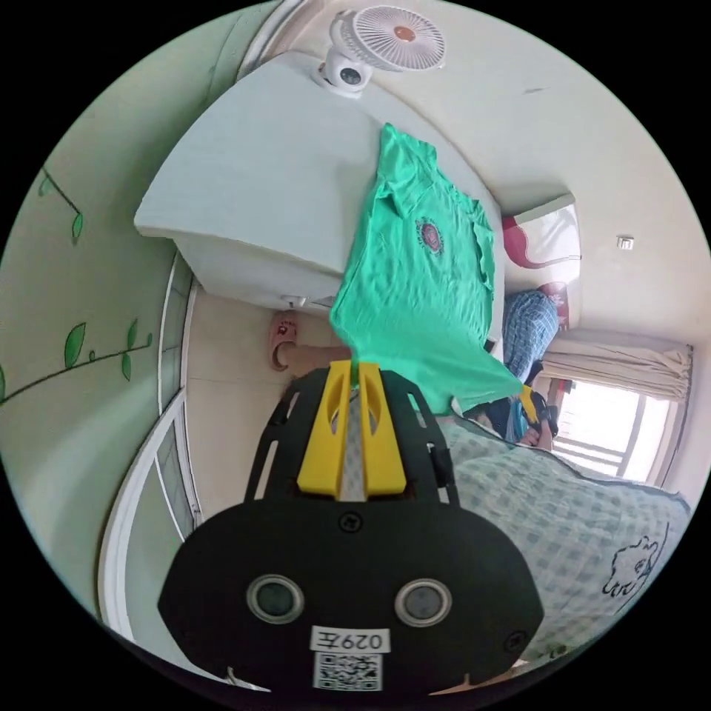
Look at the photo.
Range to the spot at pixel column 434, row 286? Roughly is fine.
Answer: around 37 centimeters
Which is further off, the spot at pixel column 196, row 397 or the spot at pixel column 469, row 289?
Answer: the spot at pixel column 196, row 397
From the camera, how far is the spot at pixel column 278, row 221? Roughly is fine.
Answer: around 22 centimeters
